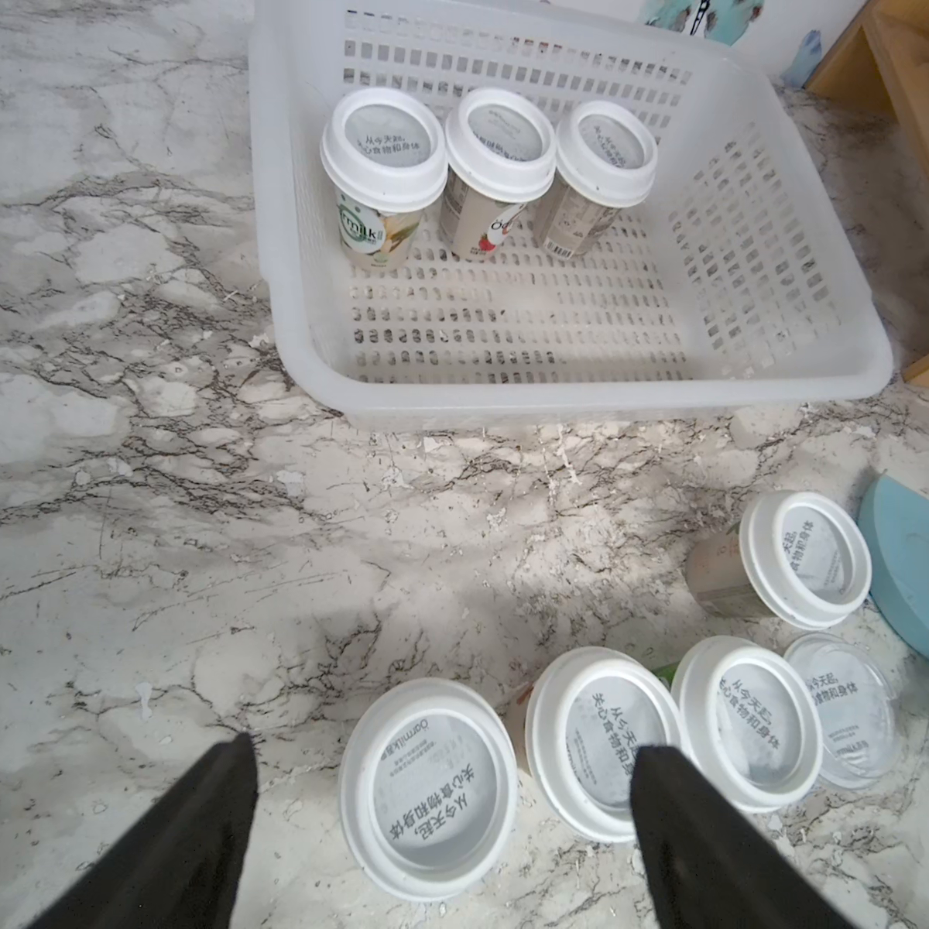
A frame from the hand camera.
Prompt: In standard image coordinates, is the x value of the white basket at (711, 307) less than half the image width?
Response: No

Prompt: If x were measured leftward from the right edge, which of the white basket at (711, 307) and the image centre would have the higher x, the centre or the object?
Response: The centre

